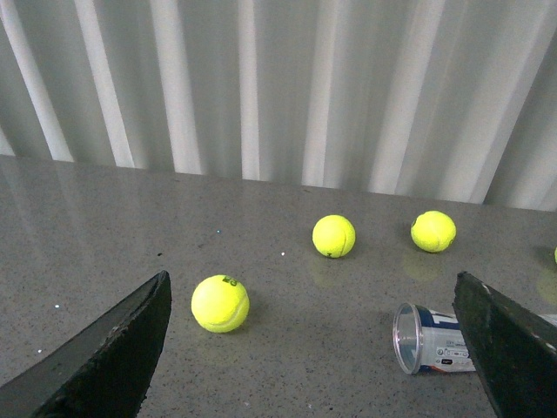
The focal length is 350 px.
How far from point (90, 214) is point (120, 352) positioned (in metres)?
0.633

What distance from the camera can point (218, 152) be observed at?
0.770 m

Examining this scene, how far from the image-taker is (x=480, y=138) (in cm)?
66.3

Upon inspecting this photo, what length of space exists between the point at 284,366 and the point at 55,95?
0.731m

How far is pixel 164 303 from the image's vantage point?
0.095 metres

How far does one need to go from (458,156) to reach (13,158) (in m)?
0.995

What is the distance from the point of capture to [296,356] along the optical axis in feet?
1.310

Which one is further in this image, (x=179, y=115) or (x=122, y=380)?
(x=179, y=115)

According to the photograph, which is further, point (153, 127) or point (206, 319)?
point (153, 127)

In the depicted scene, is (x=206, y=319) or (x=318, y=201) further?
(x=318, y=201)

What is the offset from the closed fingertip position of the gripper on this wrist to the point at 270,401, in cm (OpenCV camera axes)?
(-1.7, 17.0, 25.0)

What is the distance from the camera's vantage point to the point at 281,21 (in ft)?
1.972

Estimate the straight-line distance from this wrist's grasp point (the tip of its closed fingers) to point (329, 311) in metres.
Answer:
0.381

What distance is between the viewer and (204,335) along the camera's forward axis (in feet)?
1.364

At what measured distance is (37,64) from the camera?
2.284 feet

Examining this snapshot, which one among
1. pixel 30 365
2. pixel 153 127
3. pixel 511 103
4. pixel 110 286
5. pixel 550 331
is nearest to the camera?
pixel 550 331

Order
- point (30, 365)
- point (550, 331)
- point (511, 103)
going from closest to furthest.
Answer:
point (550, 331), point (30, 365), point (511, 103)

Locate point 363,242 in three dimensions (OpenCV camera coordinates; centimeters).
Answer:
(14.7, 4.9, 60.0)

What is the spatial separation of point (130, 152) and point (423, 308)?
2.194ft

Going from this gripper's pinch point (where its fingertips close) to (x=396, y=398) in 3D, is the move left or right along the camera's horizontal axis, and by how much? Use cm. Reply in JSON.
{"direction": "right", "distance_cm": 11.6}

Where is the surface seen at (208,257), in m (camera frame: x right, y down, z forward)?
(-0.108, 0.067, 0.540)

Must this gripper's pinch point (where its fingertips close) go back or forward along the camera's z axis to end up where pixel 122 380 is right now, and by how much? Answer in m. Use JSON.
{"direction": "back", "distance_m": 0.027}

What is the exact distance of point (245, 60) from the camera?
2.079 feet

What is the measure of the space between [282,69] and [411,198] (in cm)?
38.3

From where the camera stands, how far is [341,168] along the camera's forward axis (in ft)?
2.424

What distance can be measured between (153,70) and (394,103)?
0.473 metres

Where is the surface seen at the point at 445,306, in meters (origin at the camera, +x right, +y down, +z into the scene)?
(0.233, 0.130, 0.482)
